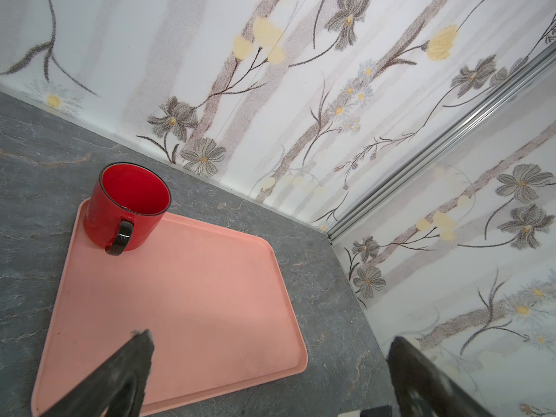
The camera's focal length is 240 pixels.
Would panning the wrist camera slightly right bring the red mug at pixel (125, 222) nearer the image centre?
No

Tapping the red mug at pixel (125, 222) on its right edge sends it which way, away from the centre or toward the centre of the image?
Away from the centre

